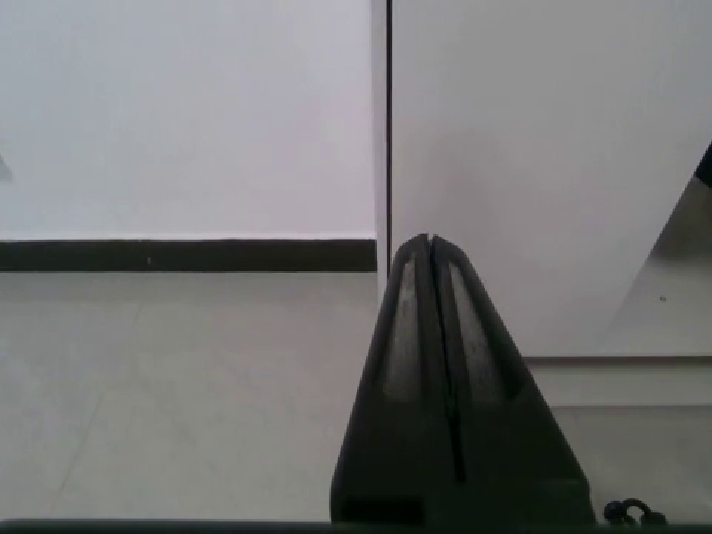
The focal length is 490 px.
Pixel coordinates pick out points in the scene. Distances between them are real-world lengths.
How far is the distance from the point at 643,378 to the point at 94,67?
0.770 m

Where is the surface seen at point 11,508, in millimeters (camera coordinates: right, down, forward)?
(-385, 270, 554)

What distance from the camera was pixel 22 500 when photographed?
563 millimetres

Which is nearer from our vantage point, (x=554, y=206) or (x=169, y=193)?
(x=554, y=206)

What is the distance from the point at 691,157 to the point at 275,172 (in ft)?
1.552

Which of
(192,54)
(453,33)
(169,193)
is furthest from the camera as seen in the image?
(169,193)

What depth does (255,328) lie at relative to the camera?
0.694 metres

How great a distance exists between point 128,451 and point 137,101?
1.376ft

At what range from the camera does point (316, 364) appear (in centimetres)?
65.5

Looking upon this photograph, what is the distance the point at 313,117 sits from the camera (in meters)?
0.585

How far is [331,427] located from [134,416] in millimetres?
251

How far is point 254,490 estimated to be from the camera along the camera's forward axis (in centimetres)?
55.5

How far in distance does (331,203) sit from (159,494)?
1.358ft

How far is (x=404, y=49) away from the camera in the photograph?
0.279 m

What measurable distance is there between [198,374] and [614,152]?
55.9 cm

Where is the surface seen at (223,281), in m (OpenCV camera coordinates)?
(-0.202, 0.021, 0.749)

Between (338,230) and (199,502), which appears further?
(338,230)

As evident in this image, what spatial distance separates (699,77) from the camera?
0.282m

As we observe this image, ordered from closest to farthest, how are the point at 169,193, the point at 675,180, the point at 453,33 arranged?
1. the point at 453,33
2. the point at 675,180
3. the point at 169,193

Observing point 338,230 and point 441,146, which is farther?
point 338,230

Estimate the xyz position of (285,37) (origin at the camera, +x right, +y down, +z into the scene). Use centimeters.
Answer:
(-7.5, -24.7, 52.4)

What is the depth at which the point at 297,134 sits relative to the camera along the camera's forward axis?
0.603m

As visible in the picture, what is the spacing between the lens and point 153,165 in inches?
25.36
